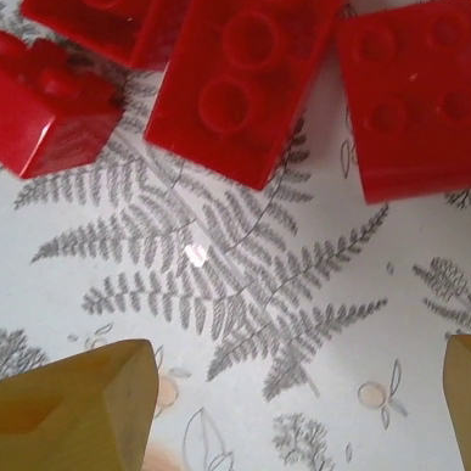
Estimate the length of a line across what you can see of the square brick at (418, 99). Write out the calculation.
Physical size ~ 4.4 cm
Opposite edges: (403, 6), (434, 193)
Apparent size = sqrt((434 - 403)**2 + (193 - 6)**2) = 190 px
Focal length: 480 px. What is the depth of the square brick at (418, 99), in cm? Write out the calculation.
Depth = focal length * physical size / apparent size = 480 * 4.4 / 190 = 11.1 cm
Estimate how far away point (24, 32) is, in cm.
13.8
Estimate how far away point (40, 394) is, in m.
0.071
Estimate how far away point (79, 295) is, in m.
0.151
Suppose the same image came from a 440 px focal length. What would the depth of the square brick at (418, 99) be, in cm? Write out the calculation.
Depth = focal length * physical size / apparent size = 440 * 4.4 / 190 = 10.2 cm
